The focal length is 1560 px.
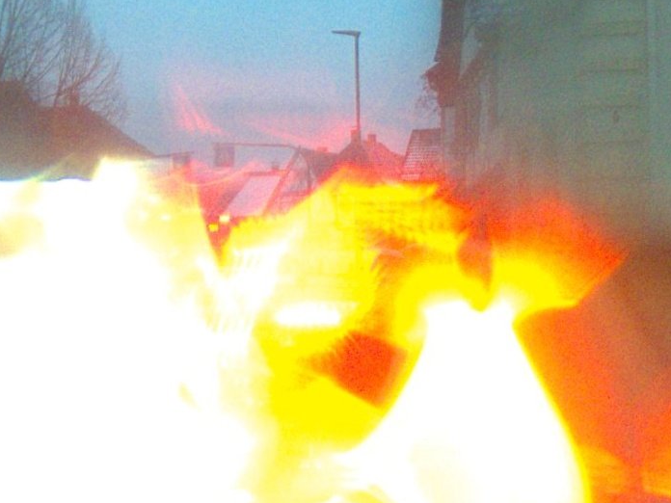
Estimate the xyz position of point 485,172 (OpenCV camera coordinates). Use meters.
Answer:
(2.85, -1.42, 29.86)

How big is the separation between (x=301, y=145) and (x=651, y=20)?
1840 inches

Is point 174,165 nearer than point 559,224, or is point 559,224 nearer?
point 559,224

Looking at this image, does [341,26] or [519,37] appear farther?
[519,37]

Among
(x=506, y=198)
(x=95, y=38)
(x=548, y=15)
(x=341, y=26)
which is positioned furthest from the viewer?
(x=95, y=38)

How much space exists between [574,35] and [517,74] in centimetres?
504

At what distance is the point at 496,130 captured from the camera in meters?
28.0

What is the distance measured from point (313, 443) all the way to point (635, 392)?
10.4 m

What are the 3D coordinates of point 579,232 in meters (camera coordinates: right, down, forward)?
(2.82, -0.21, 18.18)

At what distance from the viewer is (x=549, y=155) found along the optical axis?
2041cm

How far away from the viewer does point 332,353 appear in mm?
5343

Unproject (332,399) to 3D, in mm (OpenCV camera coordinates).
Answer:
(-13, 474, 5228)

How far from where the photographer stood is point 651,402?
1521 centimetres

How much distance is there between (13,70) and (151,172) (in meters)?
27.7

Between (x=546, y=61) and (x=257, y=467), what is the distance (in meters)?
16.0

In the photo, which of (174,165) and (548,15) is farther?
(174,165)

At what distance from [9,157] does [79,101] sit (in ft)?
9.05

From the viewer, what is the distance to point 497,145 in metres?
27.9

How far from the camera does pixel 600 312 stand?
17.3 metres

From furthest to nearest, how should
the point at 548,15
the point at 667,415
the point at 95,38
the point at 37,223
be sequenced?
the point at 37,223
the point at 95,38
the point at 548,15
the point at 667,415

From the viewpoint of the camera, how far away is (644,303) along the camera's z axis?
17268 millimetres

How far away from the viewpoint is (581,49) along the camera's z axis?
1762 cm

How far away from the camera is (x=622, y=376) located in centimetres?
1527
